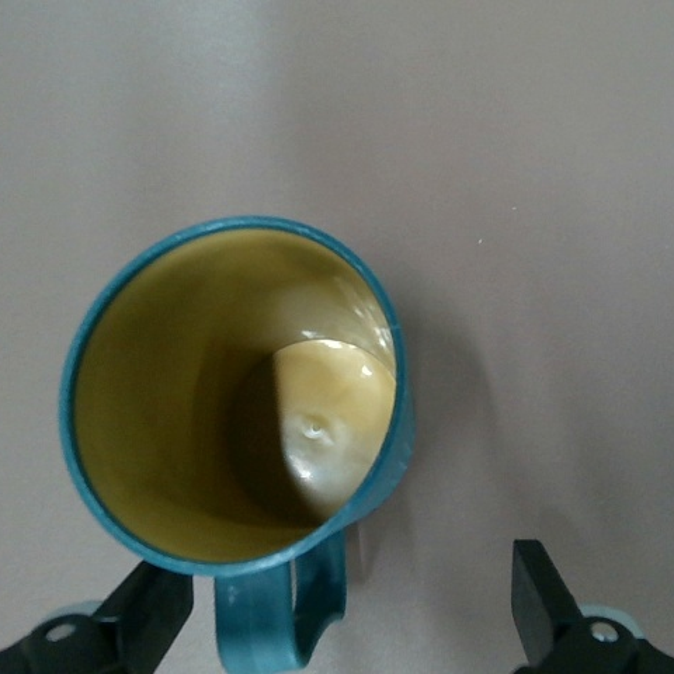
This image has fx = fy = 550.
the on-screen vertical direction for getting the handle to the cup is up
the handle is the destination; in depth from the camera, the cup goes closer
The cup is out of line with the gripper, and to fix that it must be moved in the image to the right.
Direction to move the gripper sideways, away from the handle: right.
